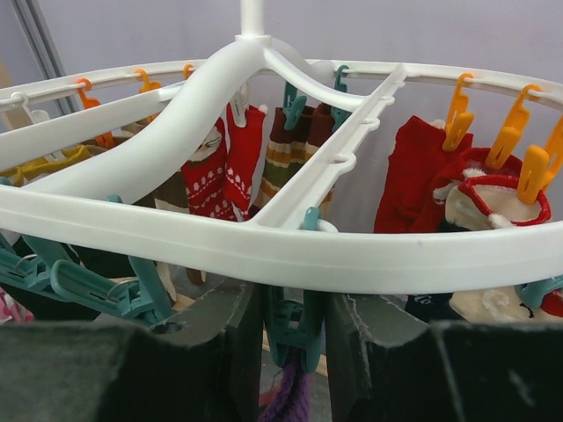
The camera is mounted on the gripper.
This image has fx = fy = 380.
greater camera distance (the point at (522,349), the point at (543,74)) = the point at (543,74)
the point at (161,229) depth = 4.2 in
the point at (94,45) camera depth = 28.0 in
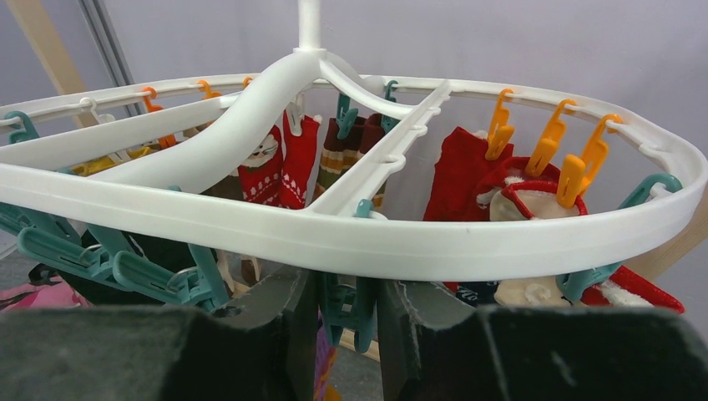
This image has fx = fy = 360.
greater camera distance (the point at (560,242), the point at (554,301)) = the point at (554,301)
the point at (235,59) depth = 24.6 in
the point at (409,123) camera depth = 7.5 in
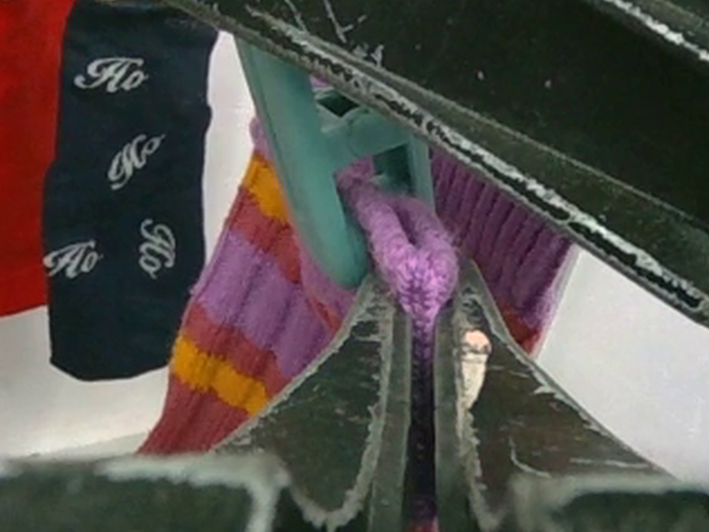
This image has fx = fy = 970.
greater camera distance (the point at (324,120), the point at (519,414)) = the point at (324,120)
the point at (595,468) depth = 2.9 in
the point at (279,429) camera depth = 3.5 in
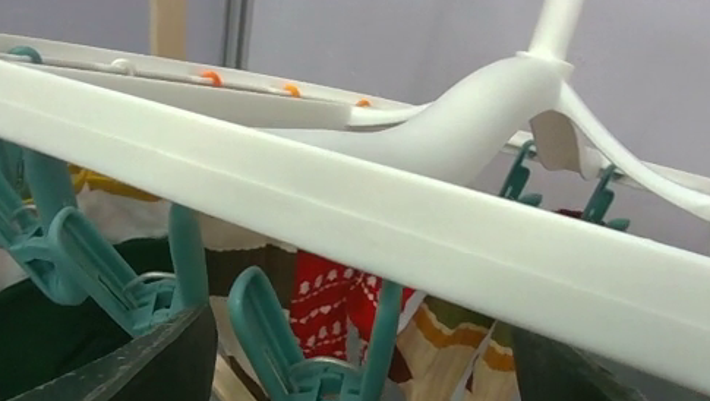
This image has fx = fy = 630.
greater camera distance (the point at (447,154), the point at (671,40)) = the point at (671,40)
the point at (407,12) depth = 26.2 in
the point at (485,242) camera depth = 4.6 in
